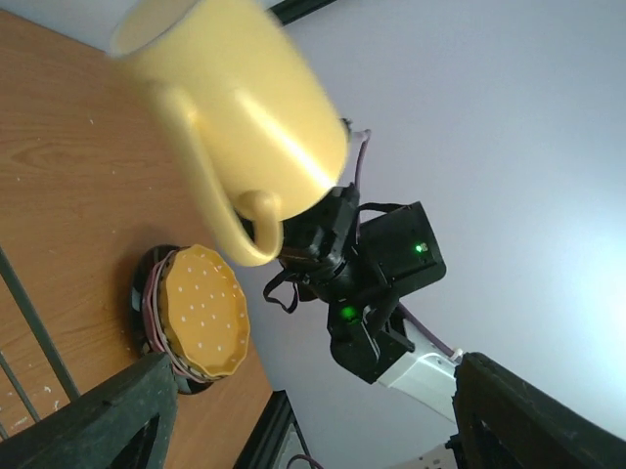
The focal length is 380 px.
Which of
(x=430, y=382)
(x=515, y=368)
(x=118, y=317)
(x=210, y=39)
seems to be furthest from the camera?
(x=515, y=368)

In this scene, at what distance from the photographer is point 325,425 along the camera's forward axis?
0.850m

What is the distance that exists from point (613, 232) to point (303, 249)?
0.657 m

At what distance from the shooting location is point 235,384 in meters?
0.682

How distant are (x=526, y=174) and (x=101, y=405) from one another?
745mm

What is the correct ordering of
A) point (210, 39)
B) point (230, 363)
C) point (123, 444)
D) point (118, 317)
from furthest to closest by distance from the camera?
point (230, 363)
point (118, 317)
point (210, 39)
point (123, 444)

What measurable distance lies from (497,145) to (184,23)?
660 mm

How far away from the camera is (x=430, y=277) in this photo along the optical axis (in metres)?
0.325

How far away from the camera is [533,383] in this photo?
0.717 metres

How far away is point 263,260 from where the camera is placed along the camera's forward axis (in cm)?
17.4

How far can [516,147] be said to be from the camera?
665 mm

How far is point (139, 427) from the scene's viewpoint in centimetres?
7.7

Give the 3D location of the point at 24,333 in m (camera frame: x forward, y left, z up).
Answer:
(0.367, 0.276, -0.095)

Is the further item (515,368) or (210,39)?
(515,368)

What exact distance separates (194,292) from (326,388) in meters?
0.428

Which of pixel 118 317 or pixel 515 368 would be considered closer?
pixel 118 317

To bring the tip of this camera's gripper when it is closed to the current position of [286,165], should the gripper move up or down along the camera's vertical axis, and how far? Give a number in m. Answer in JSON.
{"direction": "up", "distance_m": 0.067}

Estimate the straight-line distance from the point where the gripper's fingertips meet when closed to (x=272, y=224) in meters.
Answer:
0.102

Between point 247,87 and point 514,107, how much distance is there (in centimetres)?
64.9

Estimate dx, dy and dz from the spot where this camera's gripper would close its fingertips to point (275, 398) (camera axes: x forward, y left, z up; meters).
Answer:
(0.722, 0.075, -0.314)

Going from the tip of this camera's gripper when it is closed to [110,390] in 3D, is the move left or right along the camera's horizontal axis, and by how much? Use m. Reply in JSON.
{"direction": "left", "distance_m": 0.039}

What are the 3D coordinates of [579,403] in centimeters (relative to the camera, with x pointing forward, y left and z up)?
(70.3, -50.1, -31.1)

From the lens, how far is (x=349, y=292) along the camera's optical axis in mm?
344

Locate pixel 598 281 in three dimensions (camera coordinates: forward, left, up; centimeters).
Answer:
(66.5, -50.7, -8.1)

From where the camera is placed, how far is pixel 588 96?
62.9 centimetres

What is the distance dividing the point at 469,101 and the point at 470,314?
0.392 m

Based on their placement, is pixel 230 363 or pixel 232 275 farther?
pixel 232 275
